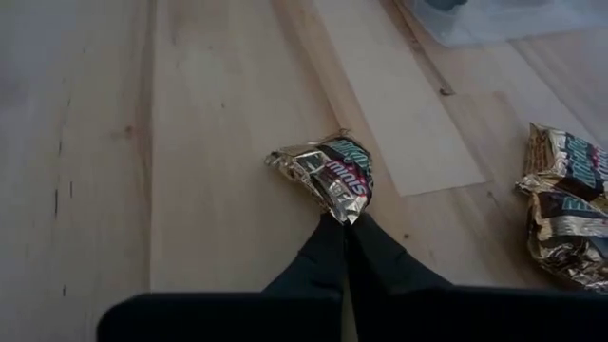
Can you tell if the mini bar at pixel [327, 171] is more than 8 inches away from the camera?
Nope.
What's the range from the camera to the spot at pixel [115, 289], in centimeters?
About 9.3 centimeters from the camera.
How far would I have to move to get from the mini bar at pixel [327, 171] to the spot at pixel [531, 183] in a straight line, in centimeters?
It comes to 8.6 centimeters.
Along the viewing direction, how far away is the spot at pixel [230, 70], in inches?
5.9 inches from the camera.
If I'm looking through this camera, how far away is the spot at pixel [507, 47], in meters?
The spot at pixel [507, 47] sits about 0.186 meters away.
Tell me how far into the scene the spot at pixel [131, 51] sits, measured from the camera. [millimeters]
I'd estimate 149 millimeters.
